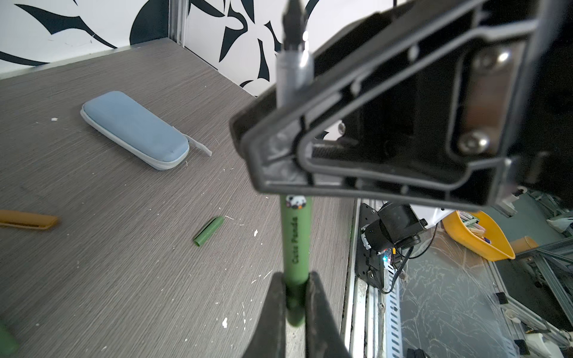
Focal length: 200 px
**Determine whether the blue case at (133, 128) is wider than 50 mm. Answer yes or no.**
yes

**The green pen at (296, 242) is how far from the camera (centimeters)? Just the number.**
7.6

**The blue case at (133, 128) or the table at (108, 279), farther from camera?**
blue case

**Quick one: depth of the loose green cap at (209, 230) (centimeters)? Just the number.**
33.8

